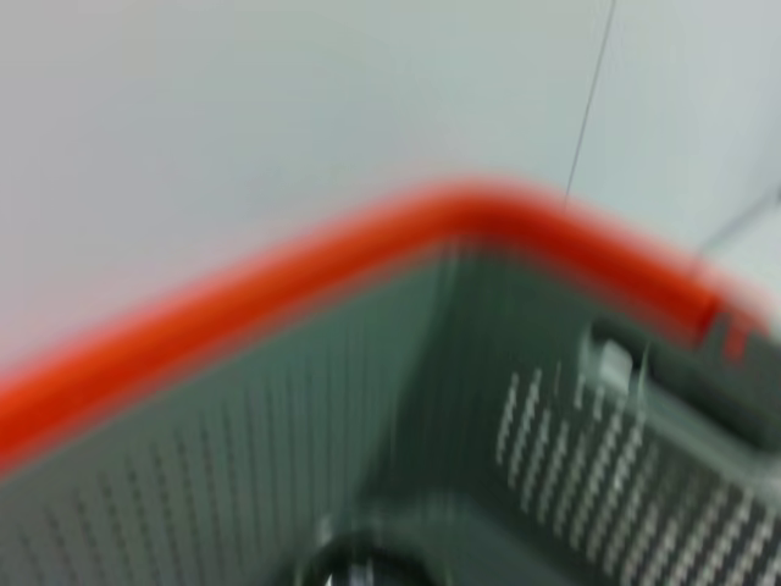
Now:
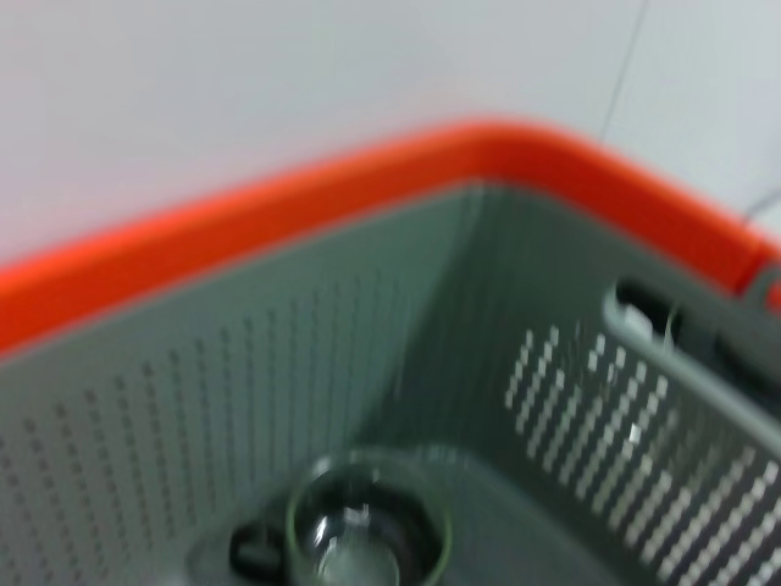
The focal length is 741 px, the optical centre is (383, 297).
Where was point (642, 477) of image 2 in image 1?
[628, 524]
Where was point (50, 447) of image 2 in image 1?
[66, 530]
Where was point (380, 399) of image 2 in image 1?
[375, 463]
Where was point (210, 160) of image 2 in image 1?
[203, 257]
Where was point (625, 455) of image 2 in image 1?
[610, 504]
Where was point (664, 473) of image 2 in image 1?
[647, 519]
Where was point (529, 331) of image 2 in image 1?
[510, 390]
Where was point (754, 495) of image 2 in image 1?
[730, 535]
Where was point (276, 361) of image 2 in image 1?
[273, 435]
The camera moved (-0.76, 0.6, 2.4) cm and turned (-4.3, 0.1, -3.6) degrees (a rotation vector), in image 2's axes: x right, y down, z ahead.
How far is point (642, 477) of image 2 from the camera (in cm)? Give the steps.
Same point in image 1: (628, 524)
Lens distortion: small
Corrected for the turn = (628, 524) rotated by (4.3, -0.1, 3.6) degrees = (609, 479)
Shift in x = 609 − 642 = -33 px
Pixels from centre = 609 − 383 = 226 px
Depth = (focal length × move right − pixels from centre × move ahead) / shift = (741 × (-0.76) − 226 × 2.4) / (-33) = (-563.16 − 542.4) / (-33) = -1105.56 / (-33) = 33.5 cm
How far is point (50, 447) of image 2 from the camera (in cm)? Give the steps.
Same point in image 1: (66, 530)
Lens distortion: small
Corrected for the turn = (66, 530) rotated by (4.3, -0.1, 3.6) degrees = (59, 451)
Shift in x = 59 − 50 = 9 px, too small to triangulate
Depth ≈ 24.7 cm
